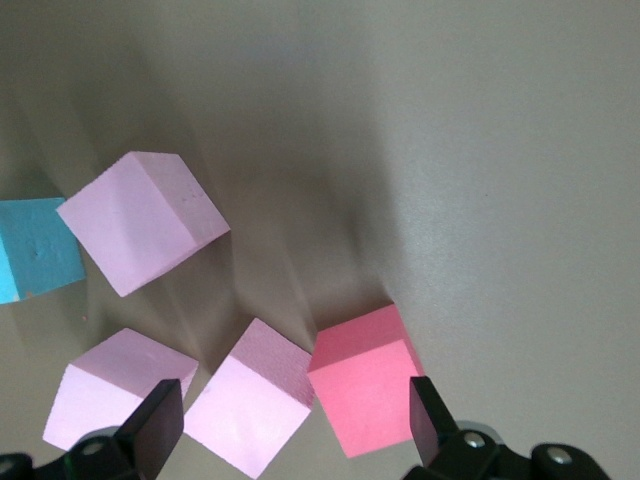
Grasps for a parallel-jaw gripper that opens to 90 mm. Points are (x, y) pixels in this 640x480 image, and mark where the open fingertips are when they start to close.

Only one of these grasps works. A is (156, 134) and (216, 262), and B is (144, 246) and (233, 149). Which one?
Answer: A

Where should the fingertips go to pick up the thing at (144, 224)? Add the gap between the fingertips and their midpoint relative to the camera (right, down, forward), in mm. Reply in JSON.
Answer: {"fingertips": [[134, 150], [165, 288]], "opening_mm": 90, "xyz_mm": [-110, -13, 247]}

